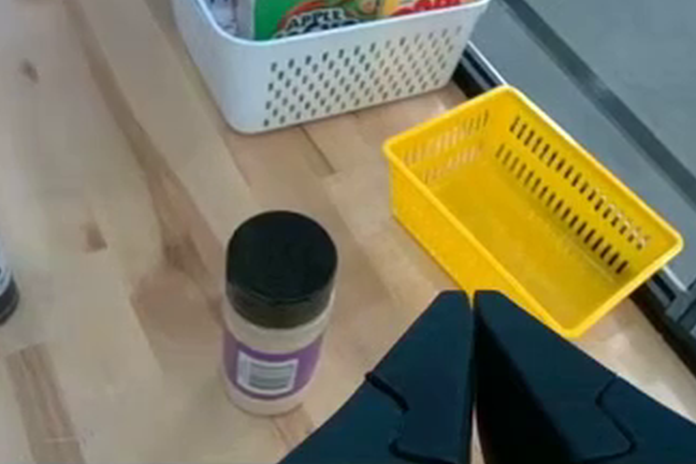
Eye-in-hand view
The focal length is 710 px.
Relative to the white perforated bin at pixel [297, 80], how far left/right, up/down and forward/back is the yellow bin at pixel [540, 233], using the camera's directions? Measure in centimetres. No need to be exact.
right by 15 cm, down by 9 cm, forward by 3 cm
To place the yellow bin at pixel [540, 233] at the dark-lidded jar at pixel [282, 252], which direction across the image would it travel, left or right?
left
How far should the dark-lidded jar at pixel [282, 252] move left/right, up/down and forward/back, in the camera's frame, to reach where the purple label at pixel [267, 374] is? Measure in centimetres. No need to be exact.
left by 1 cm, down by 6 cm, forward by 4 cm
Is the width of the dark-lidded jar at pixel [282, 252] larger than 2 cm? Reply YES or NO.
YES
